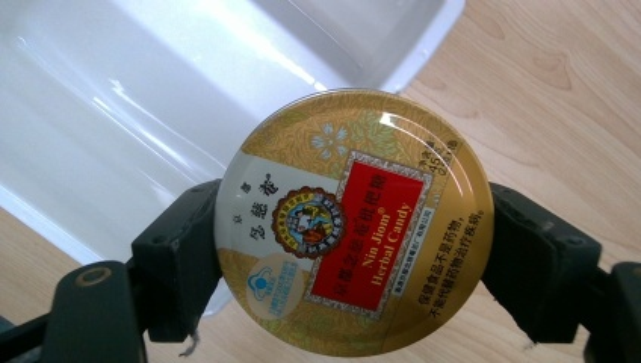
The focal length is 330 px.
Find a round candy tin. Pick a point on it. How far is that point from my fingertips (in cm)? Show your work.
Where the fingertips would meet: pixel (345, 200), depth: about 11.2 cm
Round candy tin: pixel (354, 209), depth: about 8.0 cm
Forward = object depth - fingertip depth = 8.0 - 11.2 = -3.2 cm
Right of the fingertips: about 0.0 cm
Down from the fingertips: about 0.0 cm
Total distance = sqrt(forward^2 + right^2 + down^2) = sqrt((-3.2)^2 + 0.0^2 + 0.0^2) = 3.2 cm
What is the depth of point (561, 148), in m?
0.258
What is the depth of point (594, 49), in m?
0.253
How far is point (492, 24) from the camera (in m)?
0.247
